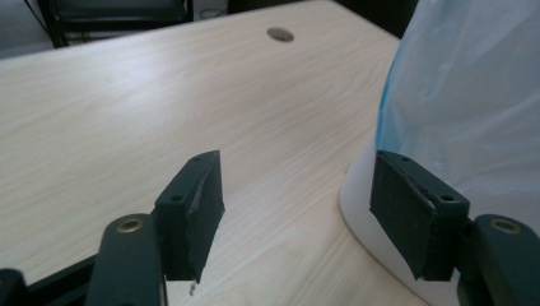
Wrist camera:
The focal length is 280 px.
farther from camera: pixel <52, 148> or the disc at pixel <280, 35>?

the disc at pixel <280, 35>

From this vantage point, how far off is pixel <266, 250> in inches?

9.1 inches

Pixel <361, 33> vs pixel <13, 181>: is the first one nearer the camera?

no

Is pixel <260, 221> less than 7 inches out from the lens?

no

